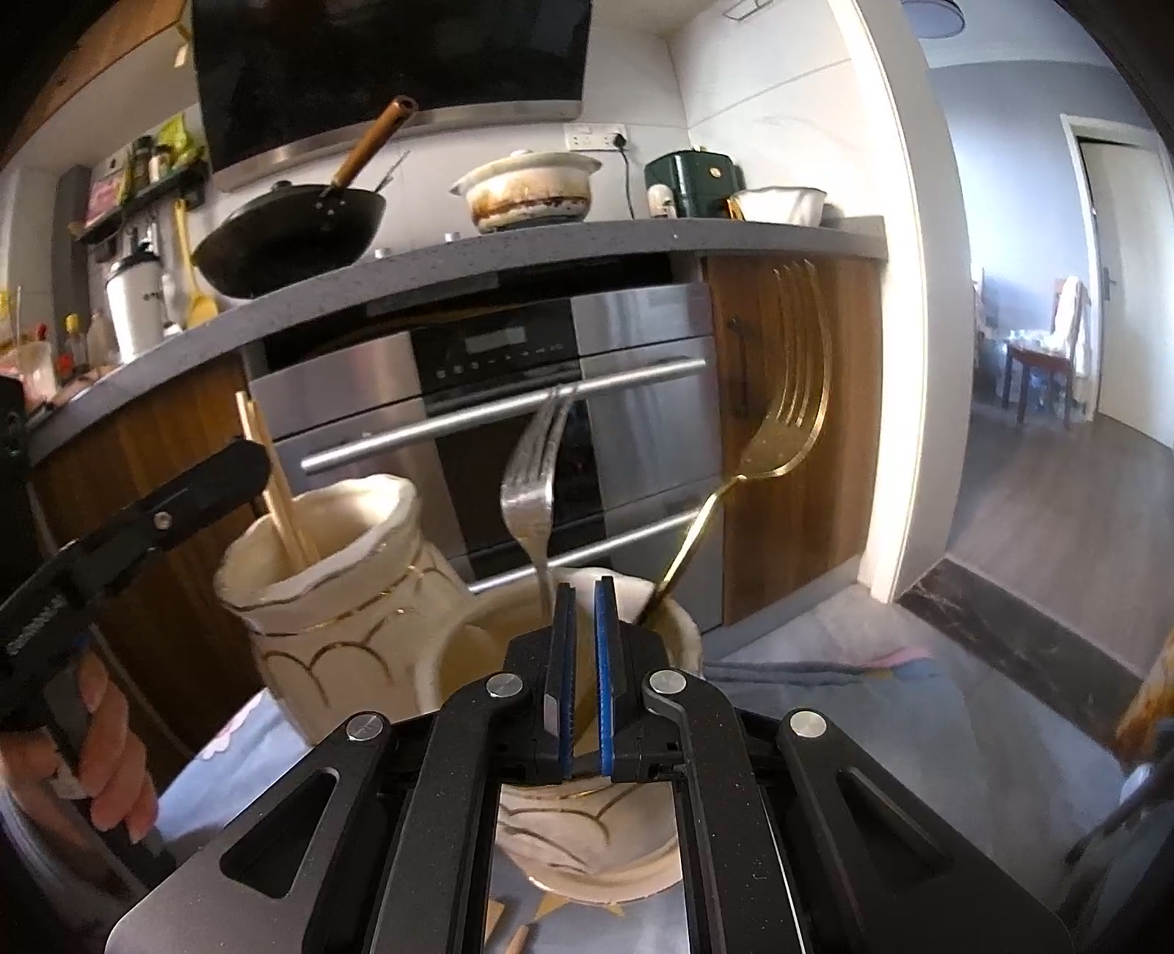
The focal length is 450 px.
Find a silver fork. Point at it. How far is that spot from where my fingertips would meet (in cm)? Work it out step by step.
Where the fingertips would meet: at (592, 609), depth: about 12.9 cm
Silver fork: at (533, 485), depth: about 15.1 cm
Forward = object depth - fingertip depth = 15.1 - 12.9 = 2.2 cm
Right of the fingertips: about -2.0 cm
Down from the fingertips: about -3.6 cm
Straight-line distance = sqrt(forward^2 + right^2 + down^2) = sqrt(2.2^2 + (-2.0)^2 + (-3.6)^2) = 4.7 cm
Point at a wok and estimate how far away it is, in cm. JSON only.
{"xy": [294, 235], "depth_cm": 47.8}
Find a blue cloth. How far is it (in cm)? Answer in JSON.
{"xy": [844, 698], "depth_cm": 18.8}
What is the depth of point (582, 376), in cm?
54.3
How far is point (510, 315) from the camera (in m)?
0.489
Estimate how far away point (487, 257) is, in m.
0.428
